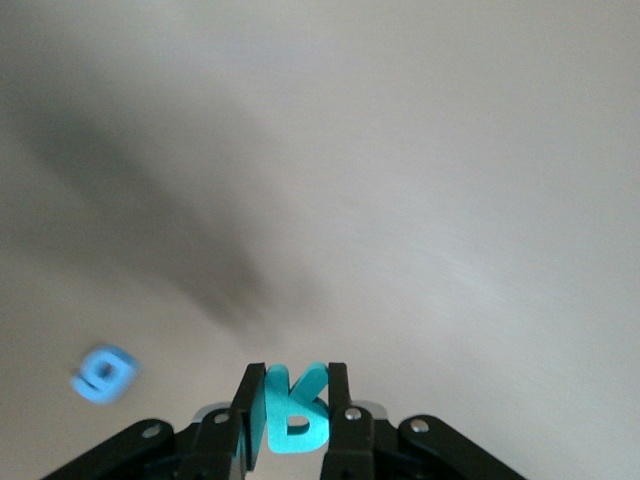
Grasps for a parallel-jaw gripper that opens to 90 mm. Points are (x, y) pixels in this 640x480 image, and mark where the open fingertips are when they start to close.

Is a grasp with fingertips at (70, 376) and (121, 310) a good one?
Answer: No

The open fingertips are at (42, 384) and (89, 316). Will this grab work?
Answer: No

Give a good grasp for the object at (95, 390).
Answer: [[69, 419], [135, 324]]

